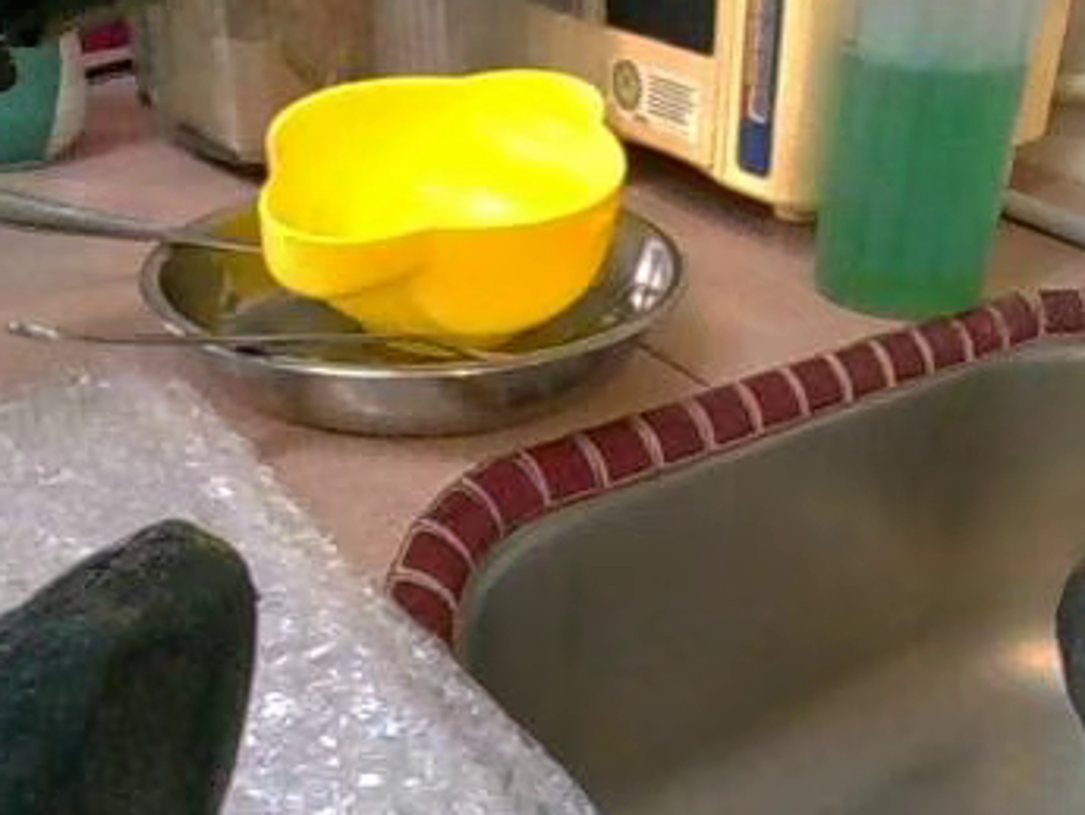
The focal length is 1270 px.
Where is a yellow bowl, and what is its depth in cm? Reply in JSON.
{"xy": [388, 162], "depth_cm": 40.6}
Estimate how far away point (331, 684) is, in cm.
22.3
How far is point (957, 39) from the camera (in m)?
0.37
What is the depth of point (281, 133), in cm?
38.3
